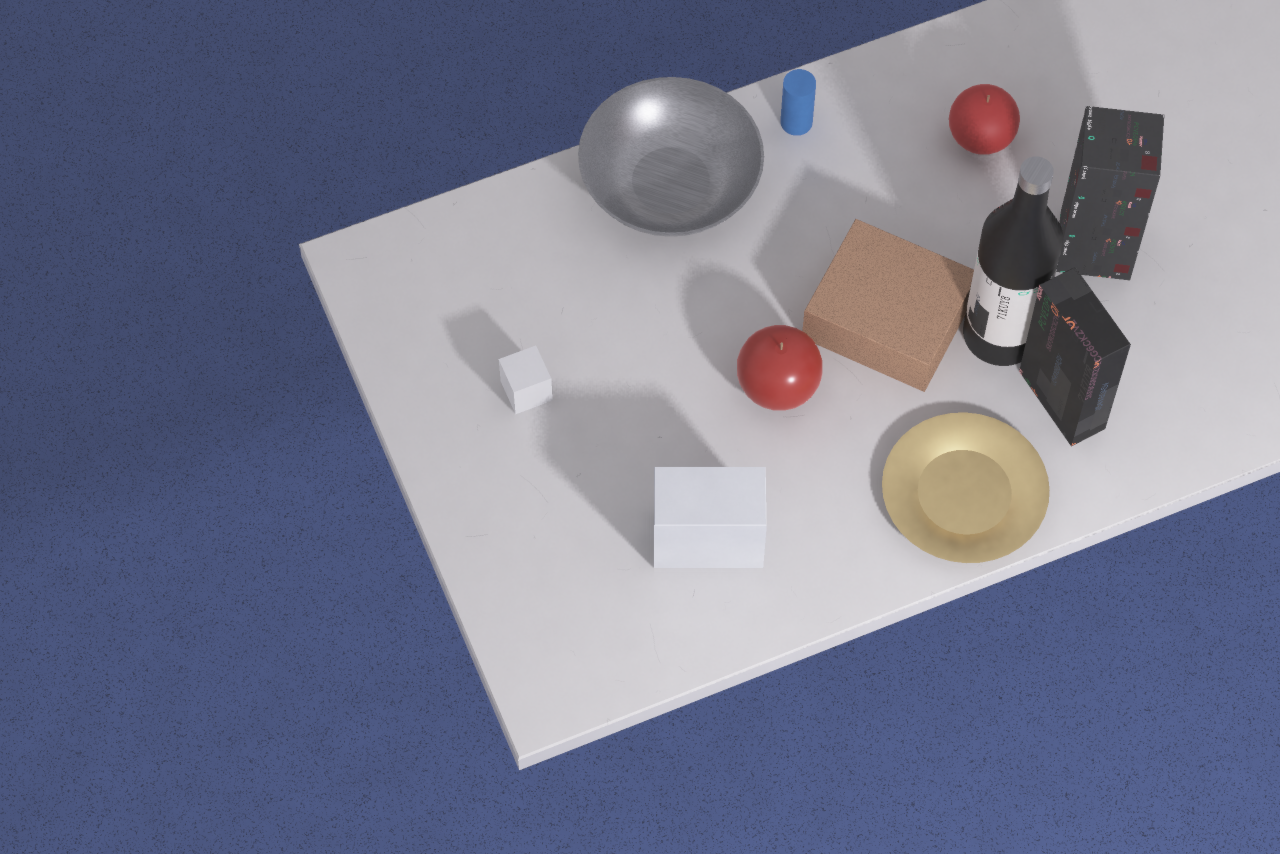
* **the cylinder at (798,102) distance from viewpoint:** 300 cm
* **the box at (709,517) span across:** 10 cm
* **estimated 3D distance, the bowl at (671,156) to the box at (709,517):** 46 cm
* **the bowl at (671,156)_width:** 19 cm
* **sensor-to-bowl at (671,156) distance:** 304 cm
